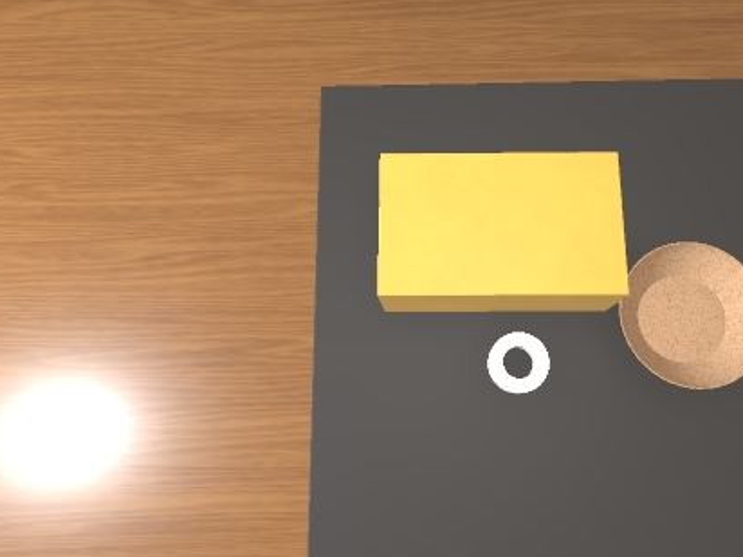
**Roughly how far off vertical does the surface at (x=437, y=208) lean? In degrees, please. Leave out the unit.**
90

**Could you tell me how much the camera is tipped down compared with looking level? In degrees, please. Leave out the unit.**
76

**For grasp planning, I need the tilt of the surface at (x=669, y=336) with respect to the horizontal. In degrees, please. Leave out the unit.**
0

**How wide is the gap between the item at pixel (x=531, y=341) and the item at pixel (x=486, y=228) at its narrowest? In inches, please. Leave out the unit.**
1

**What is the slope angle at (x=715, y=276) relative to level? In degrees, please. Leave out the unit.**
44

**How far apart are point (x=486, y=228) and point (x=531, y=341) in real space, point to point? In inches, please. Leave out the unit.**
5

